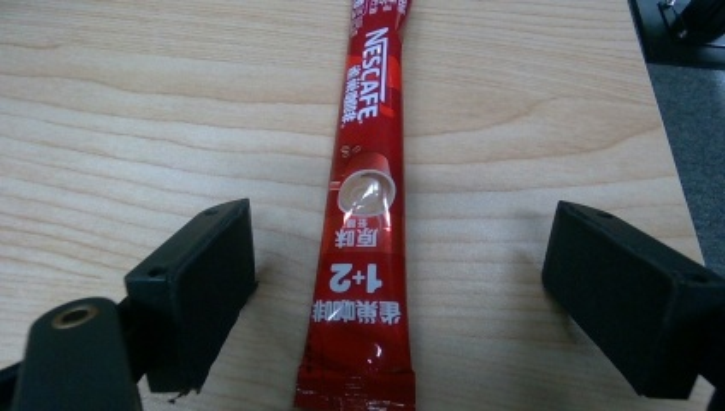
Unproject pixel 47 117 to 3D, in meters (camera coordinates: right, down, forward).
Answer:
(-0.111, -0.031, 0.130)

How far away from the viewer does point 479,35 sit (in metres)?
0.148

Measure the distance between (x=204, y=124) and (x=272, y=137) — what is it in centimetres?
2.5

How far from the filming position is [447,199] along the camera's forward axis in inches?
4.47

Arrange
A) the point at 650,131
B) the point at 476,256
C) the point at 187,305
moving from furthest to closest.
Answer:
the point at 650,131
the point at 476,256
the point at 187,305

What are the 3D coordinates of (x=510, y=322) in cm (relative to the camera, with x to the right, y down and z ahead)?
(3.9, 3.1, 9.7)

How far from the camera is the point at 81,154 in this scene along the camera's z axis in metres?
0.122

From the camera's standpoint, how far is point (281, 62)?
0.142 meters

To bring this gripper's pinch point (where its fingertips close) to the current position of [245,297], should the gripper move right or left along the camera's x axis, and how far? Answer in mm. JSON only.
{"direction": "left", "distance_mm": 39}

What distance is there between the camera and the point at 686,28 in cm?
111.1

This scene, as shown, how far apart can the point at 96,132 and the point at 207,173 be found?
0.045 m

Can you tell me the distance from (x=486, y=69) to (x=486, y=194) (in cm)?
5.4

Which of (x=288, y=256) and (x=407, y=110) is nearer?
(x=288, y=256)

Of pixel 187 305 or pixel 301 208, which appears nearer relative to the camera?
pixel 187 305

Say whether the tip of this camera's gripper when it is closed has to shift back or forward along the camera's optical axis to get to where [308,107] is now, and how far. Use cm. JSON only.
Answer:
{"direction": "forward", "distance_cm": 1.9}

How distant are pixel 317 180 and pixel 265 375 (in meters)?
0.057

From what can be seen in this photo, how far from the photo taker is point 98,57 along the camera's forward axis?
144 millimetres

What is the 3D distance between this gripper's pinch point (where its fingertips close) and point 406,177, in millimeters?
17

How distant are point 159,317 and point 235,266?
0.020m

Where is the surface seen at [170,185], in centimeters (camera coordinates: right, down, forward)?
(-6.0, -0.6, 11.6)

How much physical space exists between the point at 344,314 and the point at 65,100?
12.9cm

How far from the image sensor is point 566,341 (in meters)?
0.094

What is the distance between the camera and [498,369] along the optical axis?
9.1cm

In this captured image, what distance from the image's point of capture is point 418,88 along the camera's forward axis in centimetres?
13.5

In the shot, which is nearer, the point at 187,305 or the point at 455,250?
the point at 187,305

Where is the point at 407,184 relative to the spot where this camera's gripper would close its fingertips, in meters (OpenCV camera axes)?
(0.006, -0.013, 0.004)

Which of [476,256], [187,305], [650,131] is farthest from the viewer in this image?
[650,131]
